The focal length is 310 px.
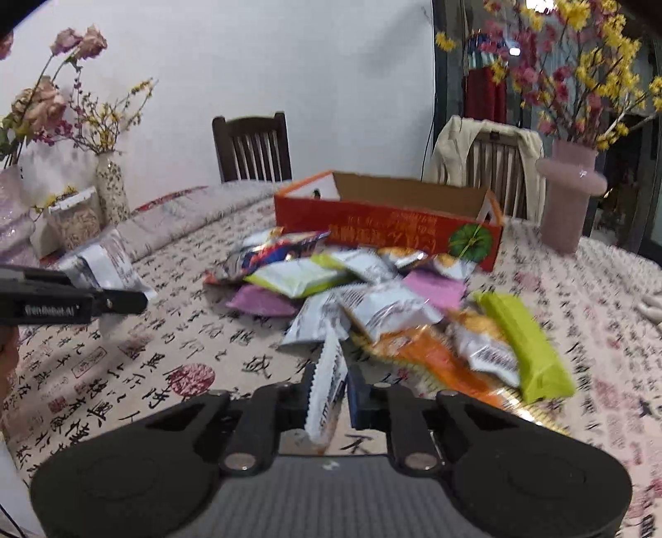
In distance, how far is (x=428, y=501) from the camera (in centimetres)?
4.4

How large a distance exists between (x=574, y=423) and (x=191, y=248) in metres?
0.525

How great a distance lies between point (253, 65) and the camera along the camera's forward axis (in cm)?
92.7

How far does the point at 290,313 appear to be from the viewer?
0.277 meters

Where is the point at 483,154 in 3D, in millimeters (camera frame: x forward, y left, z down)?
(1062, -622, -593)

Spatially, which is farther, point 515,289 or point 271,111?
point 271,111

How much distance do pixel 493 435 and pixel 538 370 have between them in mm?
181

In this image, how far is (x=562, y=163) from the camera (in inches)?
14.61

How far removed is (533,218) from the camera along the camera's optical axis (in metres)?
1.082

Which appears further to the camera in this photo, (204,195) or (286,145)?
(286,145)

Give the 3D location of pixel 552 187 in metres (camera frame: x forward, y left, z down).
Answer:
(0.408, -0.382, -0.193)

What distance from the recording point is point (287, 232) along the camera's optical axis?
449 millimetres

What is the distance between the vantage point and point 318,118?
4.793 feet

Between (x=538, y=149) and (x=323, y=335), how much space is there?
1.283m

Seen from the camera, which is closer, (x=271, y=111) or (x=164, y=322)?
(x=164, y=322)

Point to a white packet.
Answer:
[329, 391]

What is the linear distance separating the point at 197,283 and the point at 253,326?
124mm

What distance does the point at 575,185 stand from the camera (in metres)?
0.359
